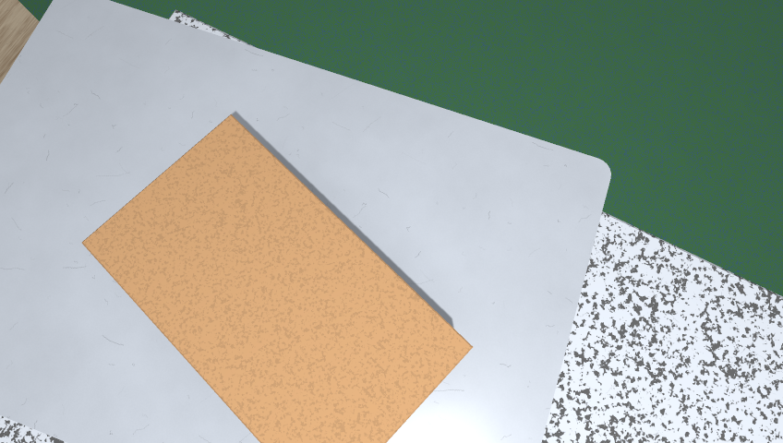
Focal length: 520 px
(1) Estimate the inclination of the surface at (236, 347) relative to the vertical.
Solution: 90°.
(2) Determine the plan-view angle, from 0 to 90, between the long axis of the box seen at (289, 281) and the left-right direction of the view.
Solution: 44°.
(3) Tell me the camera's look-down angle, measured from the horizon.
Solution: 75°.
